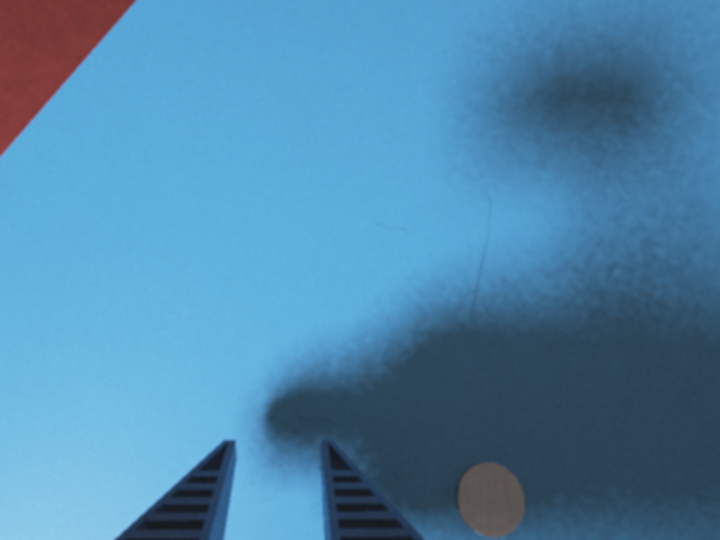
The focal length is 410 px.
> depth from camera for the spot at (255, 294)
Answer in cm.
approx. 12.7 centimeters
> what is distance of the coin at (489, 498) to the camera
Answer in cm.
approx. 12.2 centimeters
> Given the spot at (216, 351) and the spot at (20, 96), return the one farther from the camera.
the spot at (20, 96)
> How far away does the spot at (377, 188) sit from the point where this was shot in cm?
approx. 14.5 centimeters
> Depth to the spot at (179, 222), please. Answer in cm.
approx. 12.9 centimeters
> Compute the depth of the spot at (553, 370) in camera coordinates. Answer in cm.
approx. 13.8 centimeters
> Tell me how far it is between the coin at (489, 498) and the spot at (609, 329). Answer in cm.
approx. 6.8 centimeters
> Depth to the spot at (609, 329), please. Answer in cm.
approx. 14.5 centimeters
